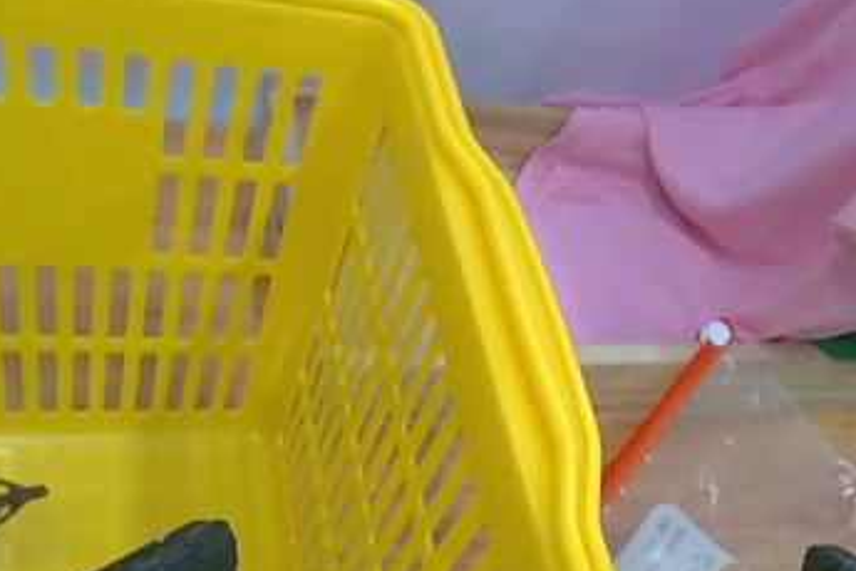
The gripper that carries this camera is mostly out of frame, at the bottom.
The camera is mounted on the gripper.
Depth-wise, along the approach, the yellow basket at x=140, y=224 lies in front of the fingers by 23.0 cm.
